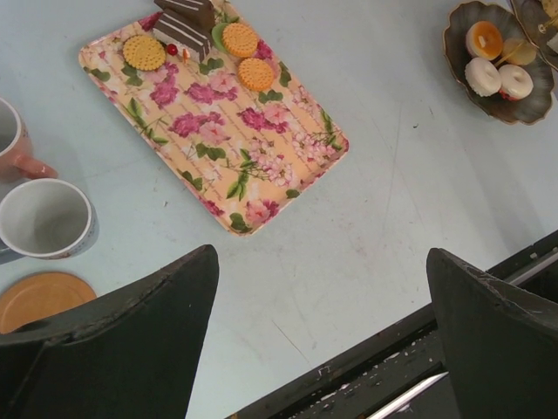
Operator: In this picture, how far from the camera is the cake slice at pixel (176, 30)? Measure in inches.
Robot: 18.2
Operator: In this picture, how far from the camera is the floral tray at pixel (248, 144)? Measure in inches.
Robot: 19.2
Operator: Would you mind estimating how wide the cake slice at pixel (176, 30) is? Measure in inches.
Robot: 1.8
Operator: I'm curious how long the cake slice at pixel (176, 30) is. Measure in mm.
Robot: 68
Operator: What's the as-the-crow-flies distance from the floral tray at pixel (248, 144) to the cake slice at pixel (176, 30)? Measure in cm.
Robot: 16.3
